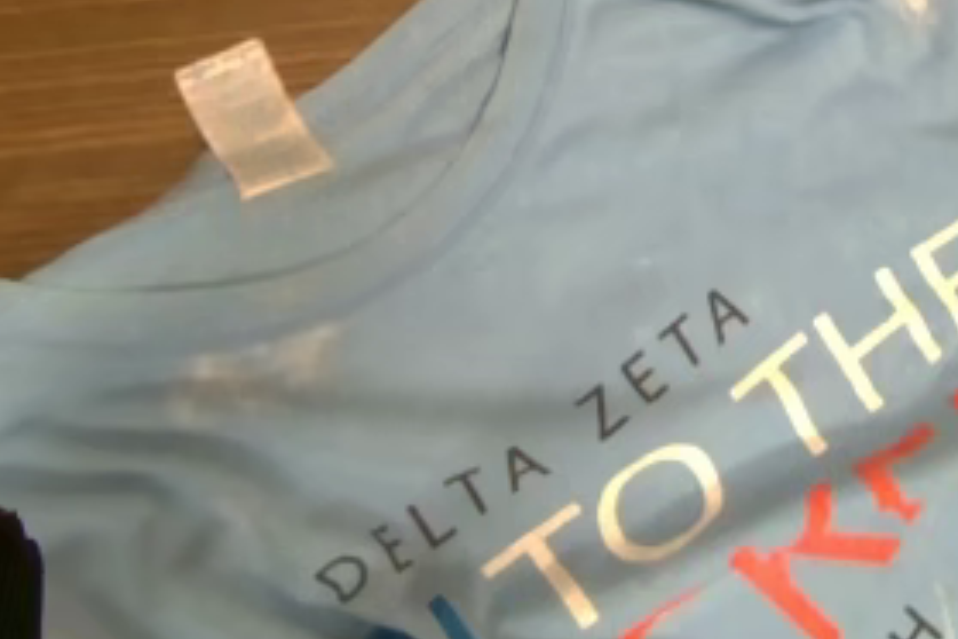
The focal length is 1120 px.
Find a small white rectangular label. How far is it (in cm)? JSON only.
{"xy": [231, 87], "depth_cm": 32.5}
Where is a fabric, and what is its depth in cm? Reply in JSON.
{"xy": [582, 455], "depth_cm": 31.9}
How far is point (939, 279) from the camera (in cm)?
34.8
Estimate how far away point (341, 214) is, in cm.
31.9
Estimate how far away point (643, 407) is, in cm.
32.4
